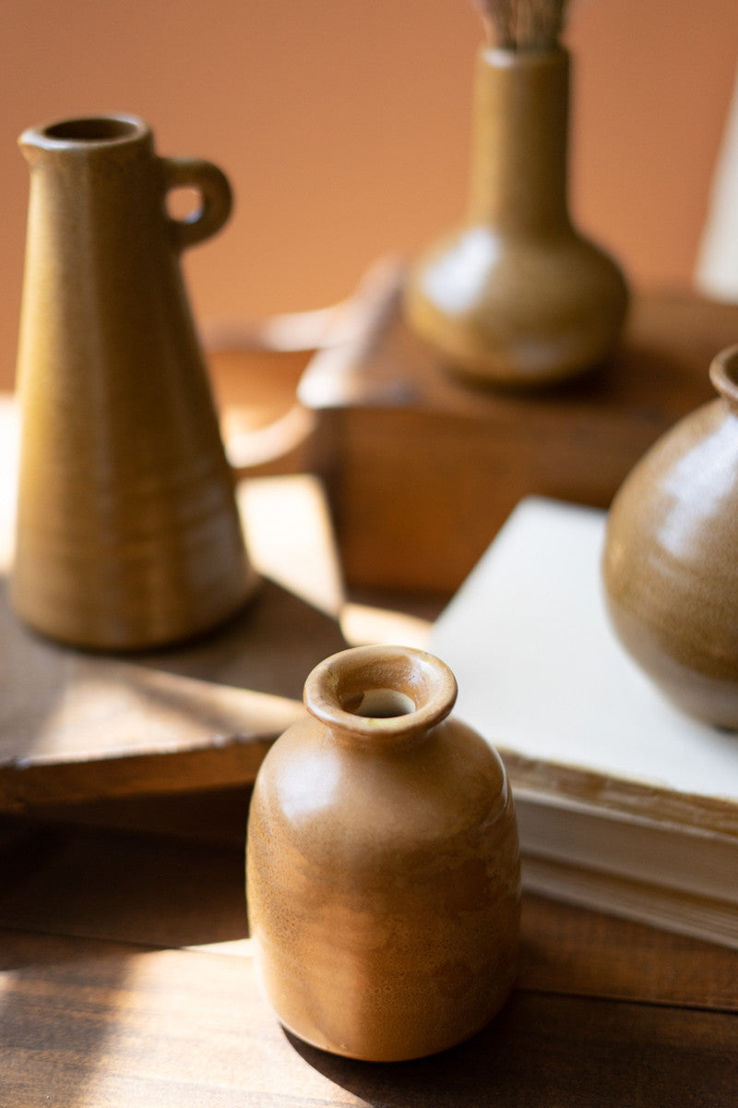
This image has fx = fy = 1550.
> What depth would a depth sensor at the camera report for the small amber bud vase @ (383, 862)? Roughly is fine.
36 centimeters
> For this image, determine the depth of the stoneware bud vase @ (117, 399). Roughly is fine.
43 centimeters
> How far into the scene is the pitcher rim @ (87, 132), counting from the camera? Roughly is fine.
43 centimeters
